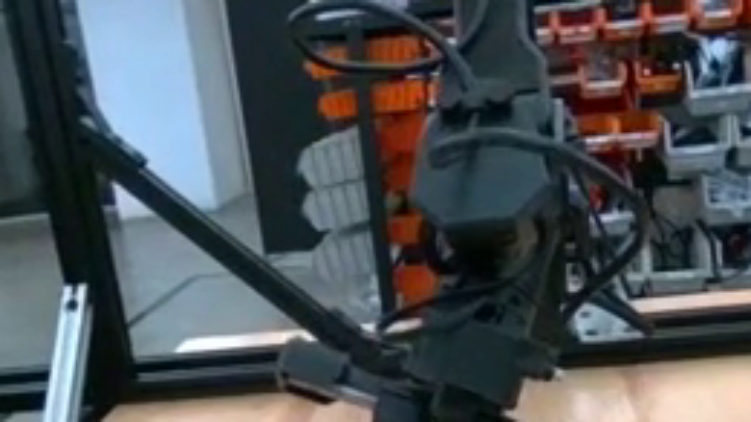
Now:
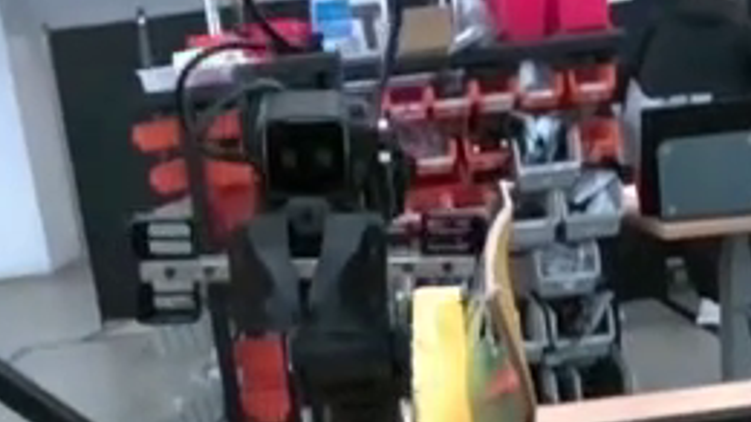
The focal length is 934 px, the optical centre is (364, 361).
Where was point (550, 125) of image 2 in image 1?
[726, 47]
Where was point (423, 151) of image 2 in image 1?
[591, 74]
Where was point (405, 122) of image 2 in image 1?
[574, 44]
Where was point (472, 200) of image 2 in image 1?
[640, 125]
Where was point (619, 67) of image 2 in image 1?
out of view
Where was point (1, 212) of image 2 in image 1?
[174, 147]
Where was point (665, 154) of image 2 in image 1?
out of view
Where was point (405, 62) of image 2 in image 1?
out of view
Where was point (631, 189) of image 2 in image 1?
out of view
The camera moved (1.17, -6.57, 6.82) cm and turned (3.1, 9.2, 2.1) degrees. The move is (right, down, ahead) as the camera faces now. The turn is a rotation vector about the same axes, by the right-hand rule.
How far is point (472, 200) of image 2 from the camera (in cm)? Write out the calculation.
In image 1: (640, 125)
Lens distortion: small
With the camera's turn undone = (640, 125) rotated by (-3.1, -9.2, -2.1) degrees = (473, 178)
Shift in y = 178 - 200 = -22 px
Pixels from centre = 178 - 361 = -183 px
Depth = (focal length * move down - pixels from centre * move ahead) / shift = (934 * (-6.57) - (-183) * 6.82) / (-22) = (-6136.38 - (-1248.06)) / (-22) = -4888.32 / (-22) = 222.2 cm
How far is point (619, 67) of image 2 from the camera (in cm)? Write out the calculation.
In image 1: out of view, so can't triangulate
Estimated depth ≈ 218.5 cm
